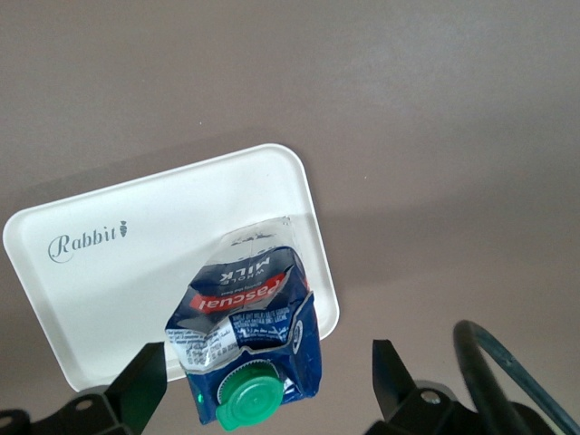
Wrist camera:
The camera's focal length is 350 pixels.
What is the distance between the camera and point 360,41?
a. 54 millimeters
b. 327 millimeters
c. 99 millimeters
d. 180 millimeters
b.
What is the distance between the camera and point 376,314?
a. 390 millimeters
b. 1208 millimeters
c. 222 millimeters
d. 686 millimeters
a.
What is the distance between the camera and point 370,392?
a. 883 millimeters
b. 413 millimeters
b.
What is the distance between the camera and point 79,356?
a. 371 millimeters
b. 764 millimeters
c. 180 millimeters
a.
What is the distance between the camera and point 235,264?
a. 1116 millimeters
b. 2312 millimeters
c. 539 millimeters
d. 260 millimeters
d.
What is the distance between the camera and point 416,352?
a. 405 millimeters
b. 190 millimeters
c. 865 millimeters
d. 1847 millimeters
a.
